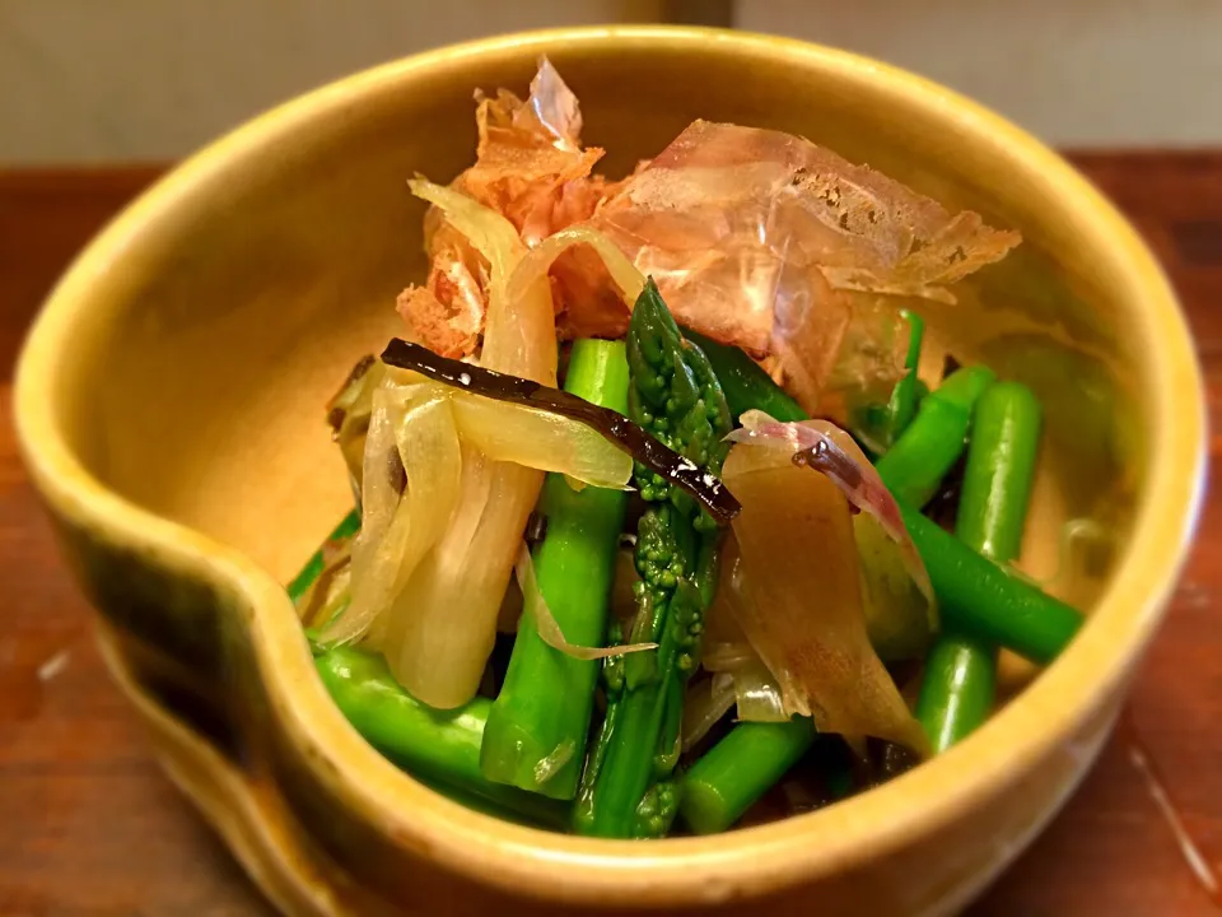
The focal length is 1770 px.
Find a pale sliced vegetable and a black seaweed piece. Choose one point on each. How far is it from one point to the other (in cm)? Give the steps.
Pale sliced vegetable: at (489, 485), depth ≈ 18.1 cm
Black seaweed piece: at (575, 412), depth ≈ 17.6 cm
Difference across the image ≈ 1.2 cm
Depth difference = 18.1 - 17.6 = 0.5 cm
Distance = √(difference across the image² + depth difference²) = √(1.2² + 0.5²) = 1.3 cm
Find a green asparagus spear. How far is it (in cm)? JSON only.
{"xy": [663, 587], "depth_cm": 17.6}
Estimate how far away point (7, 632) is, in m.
0.222
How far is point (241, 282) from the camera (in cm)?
22.4
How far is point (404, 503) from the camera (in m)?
0.180
